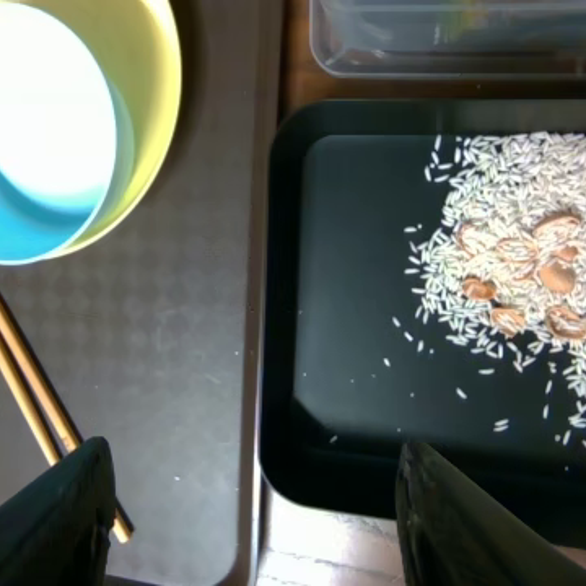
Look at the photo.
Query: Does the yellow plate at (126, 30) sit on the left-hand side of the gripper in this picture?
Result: Yes.
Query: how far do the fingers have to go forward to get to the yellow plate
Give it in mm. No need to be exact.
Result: About 230mm.
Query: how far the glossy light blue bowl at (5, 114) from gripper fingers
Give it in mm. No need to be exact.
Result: About 280mm.
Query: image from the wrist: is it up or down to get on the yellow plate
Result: Up.
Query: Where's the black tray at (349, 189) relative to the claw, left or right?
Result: Right.
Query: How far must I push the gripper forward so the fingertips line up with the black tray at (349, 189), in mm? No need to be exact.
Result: About 187mm.
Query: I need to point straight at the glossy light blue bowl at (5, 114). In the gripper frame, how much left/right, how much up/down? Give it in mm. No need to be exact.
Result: 139mm left, 38mm up.
